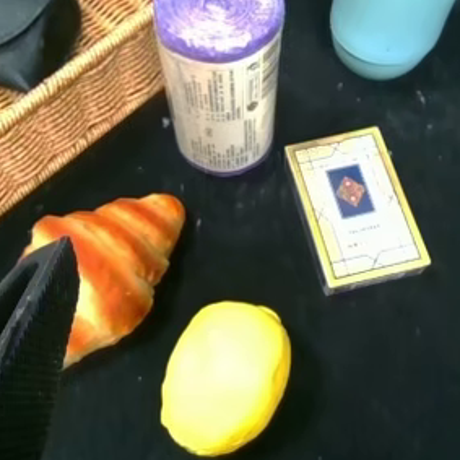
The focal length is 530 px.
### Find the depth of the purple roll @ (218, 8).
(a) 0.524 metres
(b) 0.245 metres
b

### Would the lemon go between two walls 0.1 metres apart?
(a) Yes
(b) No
a

